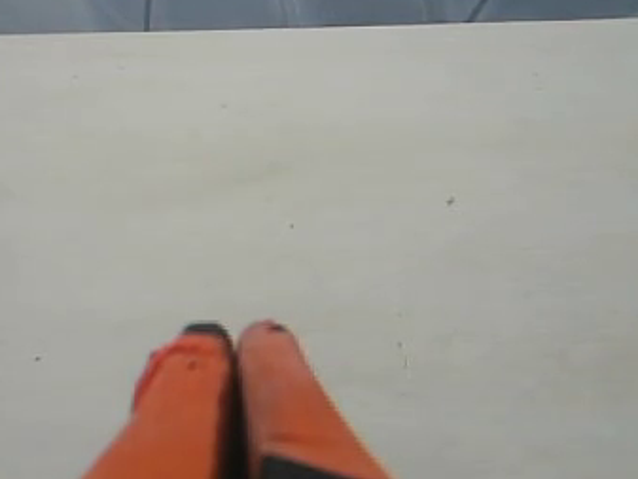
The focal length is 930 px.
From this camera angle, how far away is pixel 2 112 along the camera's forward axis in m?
0.59

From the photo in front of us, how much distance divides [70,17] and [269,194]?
1.309ft

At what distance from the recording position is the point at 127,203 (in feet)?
1.64

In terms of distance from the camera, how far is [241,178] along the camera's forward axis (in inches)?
20.31

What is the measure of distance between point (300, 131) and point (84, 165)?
130 mm

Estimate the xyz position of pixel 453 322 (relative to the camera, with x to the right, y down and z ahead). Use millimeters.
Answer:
(58, 35, 419)

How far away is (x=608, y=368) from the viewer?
398 millimetres

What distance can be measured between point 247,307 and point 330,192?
0.10 meters

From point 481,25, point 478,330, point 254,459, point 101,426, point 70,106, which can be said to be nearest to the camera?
point 254,459

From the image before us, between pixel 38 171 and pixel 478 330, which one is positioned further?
pixel 38 171

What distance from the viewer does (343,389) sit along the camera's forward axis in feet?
1.27

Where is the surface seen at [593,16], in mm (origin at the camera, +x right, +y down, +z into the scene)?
(236, -194, 821)

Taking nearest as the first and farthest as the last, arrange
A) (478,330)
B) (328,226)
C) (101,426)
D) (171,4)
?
(101,426) → (478,330) → (328,226) → (171,4)

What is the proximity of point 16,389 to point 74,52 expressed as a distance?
34.1cm

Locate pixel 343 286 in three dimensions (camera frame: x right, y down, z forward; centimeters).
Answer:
(1.1, 2.2, 44.0)

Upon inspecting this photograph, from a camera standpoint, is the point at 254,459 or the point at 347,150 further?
the point at 347,150

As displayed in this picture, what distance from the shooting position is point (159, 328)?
16.46 inches

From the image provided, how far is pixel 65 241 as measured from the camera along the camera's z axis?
471 mm

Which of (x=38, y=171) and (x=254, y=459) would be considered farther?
(x=38, y=171)

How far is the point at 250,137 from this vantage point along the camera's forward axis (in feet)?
1.82

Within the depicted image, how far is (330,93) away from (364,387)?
0.849 ft

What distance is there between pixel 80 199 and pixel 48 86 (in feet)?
0.50

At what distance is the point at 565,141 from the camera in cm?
54.3
